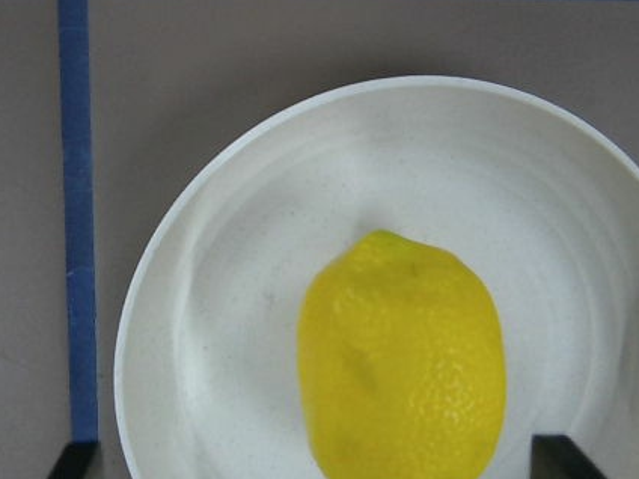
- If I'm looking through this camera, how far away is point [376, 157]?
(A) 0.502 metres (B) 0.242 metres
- B
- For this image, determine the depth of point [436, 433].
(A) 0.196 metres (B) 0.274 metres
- A
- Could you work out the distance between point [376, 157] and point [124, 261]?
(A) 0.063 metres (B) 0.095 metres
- B
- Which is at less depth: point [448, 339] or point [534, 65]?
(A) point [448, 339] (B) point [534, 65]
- A
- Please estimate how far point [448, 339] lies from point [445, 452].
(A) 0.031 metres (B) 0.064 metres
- A
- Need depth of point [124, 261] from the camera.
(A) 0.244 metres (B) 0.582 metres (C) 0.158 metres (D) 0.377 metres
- A
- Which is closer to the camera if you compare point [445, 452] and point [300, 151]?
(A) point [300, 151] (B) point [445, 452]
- B
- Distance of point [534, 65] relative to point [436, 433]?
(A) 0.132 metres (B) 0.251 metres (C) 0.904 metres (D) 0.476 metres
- A
